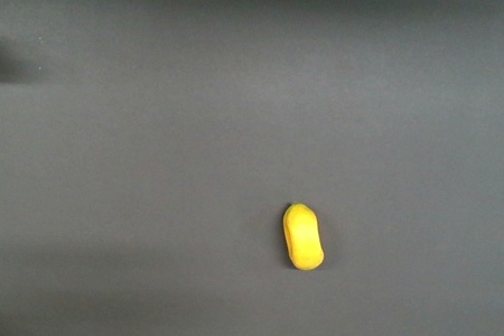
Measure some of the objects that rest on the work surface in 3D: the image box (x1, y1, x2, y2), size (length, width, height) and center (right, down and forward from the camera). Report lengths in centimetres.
yellow object: [283, 204, 325, 270]; [8.0, 4.3, 5.0]; [6.2, 8.5, 55.2] cm

